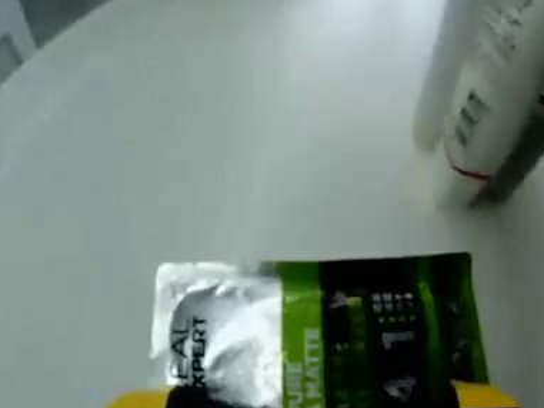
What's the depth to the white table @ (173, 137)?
212 mm

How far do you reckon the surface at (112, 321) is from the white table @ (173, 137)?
133 mm

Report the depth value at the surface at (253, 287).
136 mm

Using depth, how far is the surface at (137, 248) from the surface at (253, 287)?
73 mm

